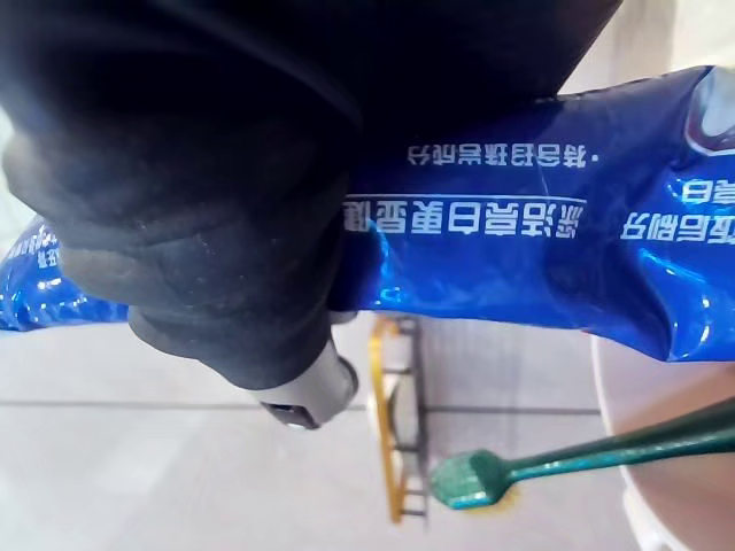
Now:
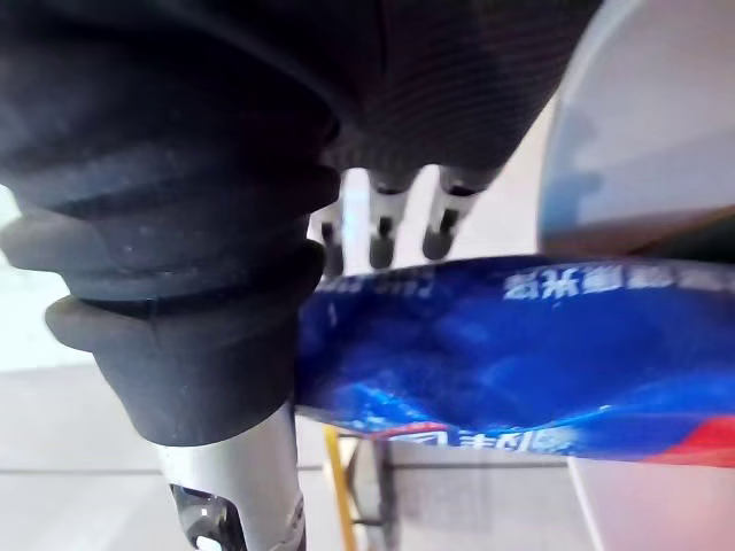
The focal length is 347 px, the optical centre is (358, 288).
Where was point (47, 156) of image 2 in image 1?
on the gripper
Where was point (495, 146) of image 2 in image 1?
on the gripper
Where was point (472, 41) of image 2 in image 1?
on the gripper
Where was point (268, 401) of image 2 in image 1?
on the gripper
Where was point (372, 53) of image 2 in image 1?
on the gripper
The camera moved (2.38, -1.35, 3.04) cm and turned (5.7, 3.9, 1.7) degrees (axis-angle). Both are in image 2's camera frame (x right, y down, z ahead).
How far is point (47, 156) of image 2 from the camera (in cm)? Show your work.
In image 1: it moves with the camera, so can't triangulate
Depth by eye ≈ 4.2 cm
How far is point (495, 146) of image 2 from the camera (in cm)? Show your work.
In image 1: it moves with the camera, so can't triangulate
Depth by eye ≈ 8.7 cm
